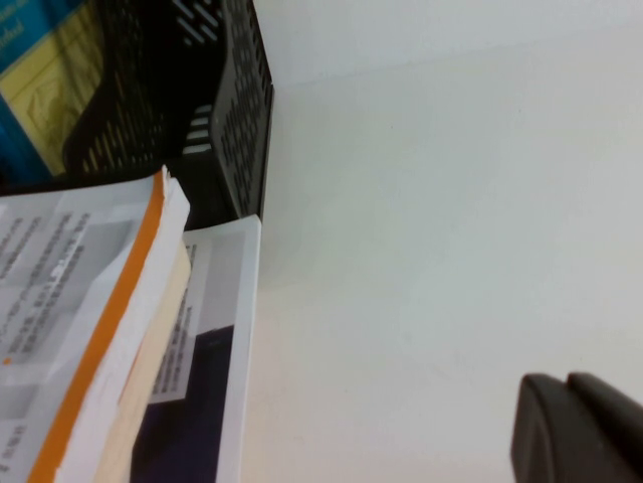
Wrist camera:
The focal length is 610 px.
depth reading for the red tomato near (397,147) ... no red tomato in view
table pixel ... (422,253)
